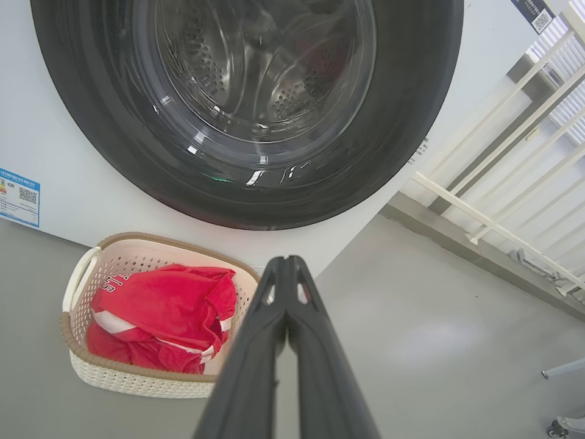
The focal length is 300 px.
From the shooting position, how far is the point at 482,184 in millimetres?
1616

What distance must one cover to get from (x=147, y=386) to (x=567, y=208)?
7.236 ft

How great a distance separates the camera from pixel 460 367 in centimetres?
92.0

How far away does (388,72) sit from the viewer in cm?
35.8

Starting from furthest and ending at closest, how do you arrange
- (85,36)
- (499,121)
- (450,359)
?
1. (499,121)
2. (450,359)
3. (85,36)

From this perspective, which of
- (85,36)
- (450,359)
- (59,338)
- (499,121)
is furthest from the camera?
(499,121)

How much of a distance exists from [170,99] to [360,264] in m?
0.814

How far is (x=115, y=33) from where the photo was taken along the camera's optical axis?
331 millimetres

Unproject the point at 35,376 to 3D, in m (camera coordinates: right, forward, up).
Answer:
(-0.355, 0.402, -0.218)

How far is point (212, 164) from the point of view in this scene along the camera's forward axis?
1.490ft

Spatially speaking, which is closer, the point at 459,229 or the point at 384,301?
the point at 384,301

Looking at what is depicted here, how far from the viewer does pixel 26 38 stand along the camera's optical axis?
0.332 m

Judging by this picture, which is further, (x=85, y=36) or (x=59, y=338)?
(x=59, y=338)

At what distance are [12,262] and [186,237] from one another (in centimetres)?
28.6

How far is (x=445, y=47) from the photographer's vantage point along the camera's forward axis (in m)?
0.324

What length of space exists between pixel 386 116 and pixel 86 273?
0.463 metres

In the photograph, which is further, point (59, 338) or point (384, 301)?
point (384, 301)

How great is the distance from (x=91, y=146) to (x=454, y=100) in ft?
1.706

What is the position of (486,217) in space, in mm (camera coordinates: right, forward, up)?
(1105, 1674, 8)

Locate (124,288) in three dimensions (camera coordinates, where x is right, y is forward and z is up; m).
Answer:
(-0.245, 0.435, -0.100)

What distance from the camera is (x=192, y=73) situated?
16.35 inches

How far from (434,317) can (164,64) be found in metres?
1.090

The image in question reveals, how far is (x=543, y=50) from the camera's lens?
117.8cm
